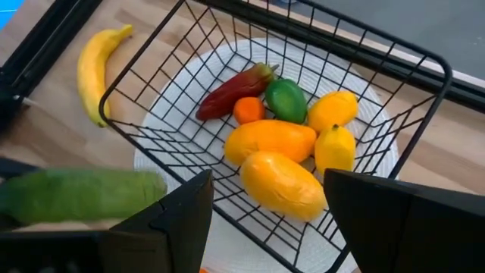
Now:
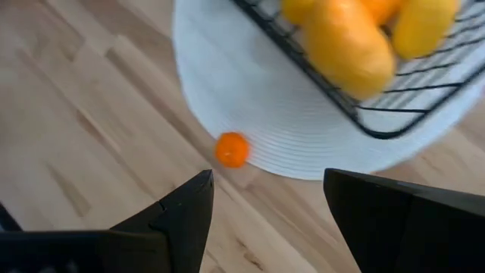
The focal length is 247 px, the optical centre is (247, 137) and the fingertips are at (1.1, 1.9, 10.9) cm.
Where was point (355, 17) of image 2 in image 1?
[279, 167]
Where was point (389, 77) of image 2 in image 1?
[324, 201]
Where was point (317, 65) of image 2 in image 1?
[260, 204]
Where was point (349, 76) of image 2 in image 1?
[290, 207]
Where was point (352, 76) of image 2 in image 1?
[292, 207]
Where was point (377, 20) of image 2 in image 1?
[296, 161]
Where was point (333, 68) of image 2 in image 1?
[275, 203]
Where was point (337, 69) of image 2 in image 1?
[279, 203]
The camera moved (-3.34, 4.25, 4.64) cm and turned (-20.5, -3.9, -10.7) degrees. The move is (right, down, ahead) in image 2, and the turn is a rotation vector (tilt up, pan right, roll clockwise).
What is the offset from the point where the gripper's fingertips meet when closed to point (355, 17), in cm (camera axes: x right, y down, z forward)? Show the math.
Match in image 1: (279, 167)
Lens distortion: small
Without the rotation = (279, 167) rotated by (20.5, 3.9, 10.7) degrees = (299, 85)
Disparity in y = 85 - 17 = 68 px
Pixels from centre = 85 - 137 = -52 px
Depth = (focal length * move down - pixels from centre * move ahead) / disparity = (247 * 4.25 - (-52) * 4.64) / 68 = (1049.75 - (-241.28)) / 68 = 1291.03 / 68 = 19.0 cm
Right of the camera = (x - centre x) * depth / focal length = (355 - 247) * 19.0 / 247 = 8.3 cm
Down from the camera = (y - centre y) * depth / focal length = (17 - 137) * 19.0 / 247 = -9.2 cm
Offset = (right, down, depth) - fingertips = (8.3, -9.2, 19.0) - (1.1, 1.9, 10.9) = (7.2, -11.1, 8.1) cm
Between the fingers? no
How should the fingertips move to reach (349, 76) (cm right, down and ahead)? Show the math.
Match in image 1: (290, 207)
Lens distortion: small
Without the rotation = (290, 207) rotated by (20.5, 3.9, 10.7) degrees = (300, 126)
Disparity in y = 126 - 76 = 50 px
Pixels from centre = 126 - 137 = -11 px
Depth = (focal length * move down - pixels from centre * move ahead) / disparity = (247 * 4.25 - (-11) * 4.64) / 50 = (1049.75 - (-51.04)) / 50 = 1100.79 / 50 = 22.0 cm
Right of the camera = (x - centre x) * depth / focal length = (349 - 247) * 22.0 / 247 = 9.1 cm
Down from the camera = (y - centre y) * depth / focal length = (76 - 137) * 22.0 / 247 = -5.4 cm
Offset = (right, down, depth) - fingertips = (9.1, -5.4, 22.0) - (1.1, 1.9, 10.9) = (8.0, -7.3, 11.1) cm
Between the fingers? no
